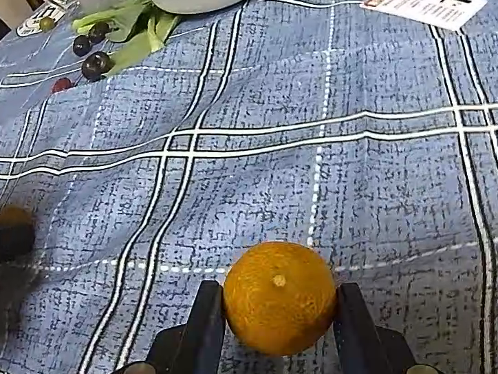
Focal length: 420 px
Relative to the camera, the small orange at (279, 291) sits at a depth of 4.2 inches.
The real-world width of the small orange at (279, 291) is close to 1.2 inches.
